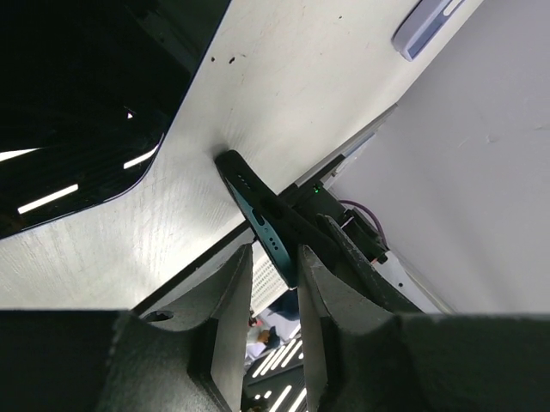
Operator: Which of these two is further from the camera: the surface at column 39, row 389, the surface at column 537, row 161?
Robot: the surface at column 537, row 161
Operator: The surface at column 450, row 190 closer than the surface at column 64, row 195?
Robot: no
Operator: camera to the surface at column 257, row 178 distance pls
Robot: approx. 6.2 in
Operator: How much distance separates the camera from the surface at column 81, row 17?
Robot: approx. 2.3 in
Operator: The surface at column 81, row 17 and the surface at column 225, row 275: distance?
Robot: approx. 2.9 in
